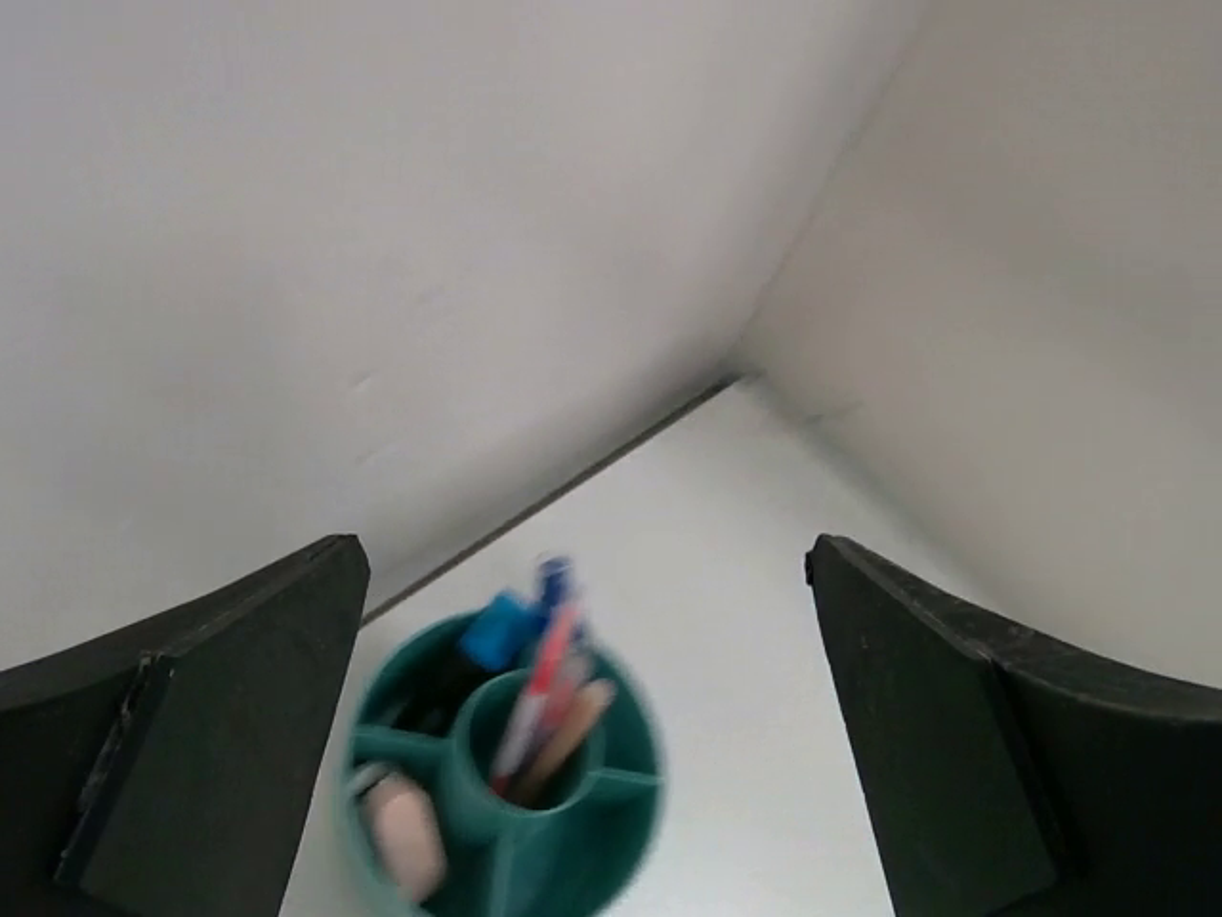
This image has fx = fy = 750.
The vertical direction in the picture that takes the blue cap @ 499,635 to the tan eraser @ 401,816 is down.
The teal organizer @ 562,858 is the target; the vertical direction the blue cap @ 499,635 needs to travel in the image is down.
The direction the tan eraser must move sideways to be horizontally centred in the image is right.
